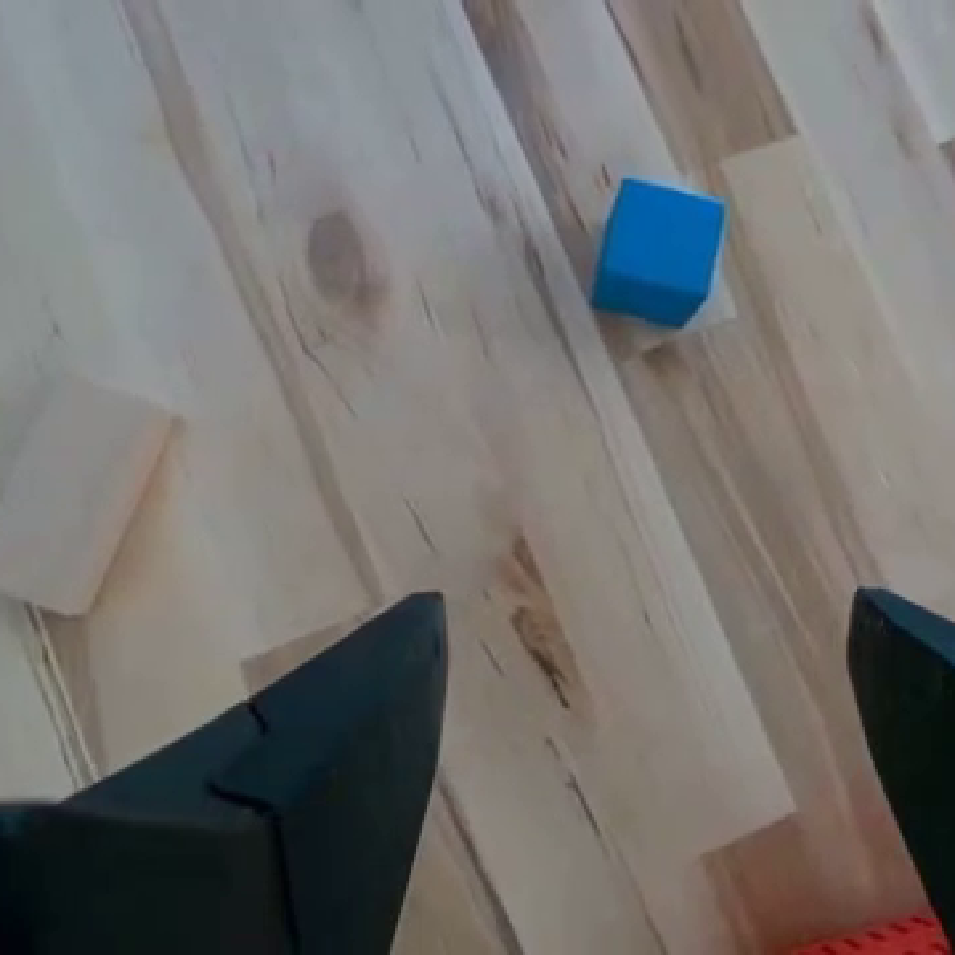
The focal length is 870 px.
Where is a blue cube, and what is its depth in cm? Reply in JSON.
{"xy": [656, 250], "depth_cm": 24.0}
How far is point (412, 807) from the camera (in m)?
0.092
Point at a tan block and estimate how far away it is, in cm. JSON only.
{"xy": [70, 492], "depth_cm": 23.0}
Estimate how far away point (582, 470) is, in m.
0.260
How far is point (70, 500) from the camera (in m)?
0.229
